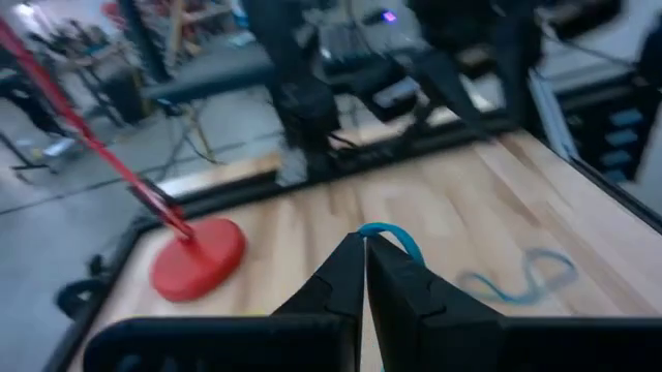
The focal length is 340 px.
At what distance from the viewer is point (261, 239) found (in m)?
0.535

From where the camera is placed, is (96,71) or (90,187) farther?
(96,71)

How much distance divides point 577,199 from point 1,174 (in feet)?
17.683

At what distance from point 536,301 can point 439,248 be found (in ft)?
0.394

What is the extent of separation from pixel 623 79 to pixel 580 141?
13.0 centimetres

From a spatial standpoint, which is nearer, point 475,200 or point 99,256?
point 475,200

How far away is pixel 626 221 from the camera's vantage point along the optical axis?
38.5 cm

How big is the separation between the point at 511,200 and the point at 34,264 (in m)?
3.124

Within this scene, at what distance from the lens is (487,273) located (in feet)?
1.251

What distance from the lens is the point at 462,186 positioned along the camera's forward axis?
0.508 m

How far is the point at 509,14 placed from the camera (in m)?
0.237

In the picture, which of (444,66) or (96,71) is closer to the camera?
(444,66)

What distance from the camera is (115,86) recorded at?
377.6 cm

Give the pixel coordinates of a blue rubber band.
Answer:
(405,240)

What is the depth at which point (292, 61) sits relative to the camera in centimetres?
50.2

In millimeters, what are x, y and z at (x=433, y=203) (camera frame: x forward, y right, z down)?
(496, 148, 20)

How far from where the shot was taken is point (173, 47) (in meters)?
1.009

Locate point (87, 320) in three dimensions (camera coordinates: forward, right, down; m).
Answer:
(0.474, -0.352, 0.188)
